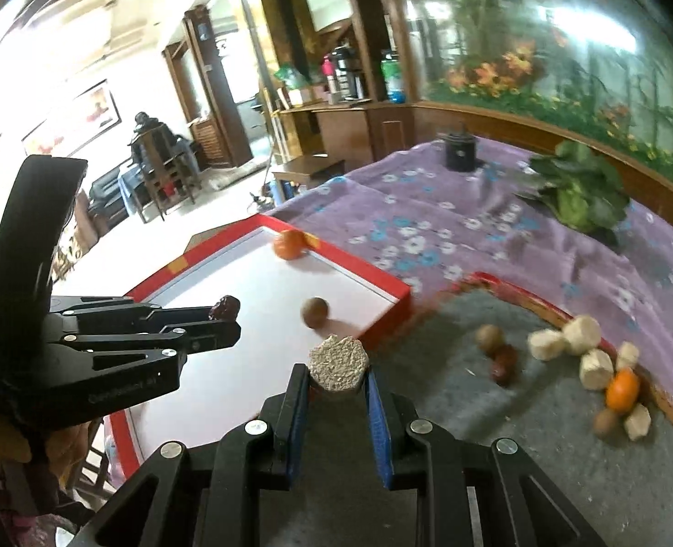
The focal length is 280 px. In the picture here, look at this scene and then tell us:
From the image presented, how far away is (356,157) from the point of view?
1.566 m

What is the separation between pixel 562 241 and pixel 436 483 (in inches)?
13.58

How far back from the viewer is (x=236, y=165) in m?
3.432

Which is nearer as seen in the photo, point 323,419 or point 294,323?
point 323,419

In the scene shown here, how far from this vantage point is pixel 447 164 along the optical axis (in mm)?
463

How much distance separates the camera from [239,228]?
0.374 m

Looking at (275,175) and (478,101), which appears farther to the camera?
(275,175)

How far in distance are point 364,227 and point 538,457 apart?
30.5cm

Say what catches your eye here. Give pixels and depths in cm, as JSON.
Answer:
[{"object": "brown fruit", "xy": [487, 337], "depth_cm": 17.8}, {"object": "pale hexagonal block", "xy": [339, 362], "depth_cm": 11.4}, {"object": "red date", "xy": [503, 364], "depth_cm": 16.5}, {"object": "grey mat", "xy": [536, 418], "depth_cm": 13.9}]

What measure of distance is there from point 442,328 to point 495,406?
77mm

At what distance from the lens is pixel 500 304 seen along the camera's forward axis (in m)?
0.212

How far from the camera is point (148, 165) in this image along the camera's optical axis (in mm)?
2335

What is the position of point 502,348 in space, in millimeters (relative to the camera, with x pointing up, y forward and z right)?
(-51, 173, 119)

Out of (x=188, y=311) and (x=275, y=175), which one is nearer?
(x=188, y=311)

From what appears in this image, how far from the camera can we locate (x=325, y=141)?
167.1cm

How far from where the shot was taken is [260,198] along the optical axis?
2.049 meters

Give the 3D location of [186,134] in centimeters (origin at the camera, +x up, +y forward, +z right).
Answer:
(238.4, 383.6, -246.6)

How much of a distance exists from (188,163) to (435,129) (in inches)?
115.13
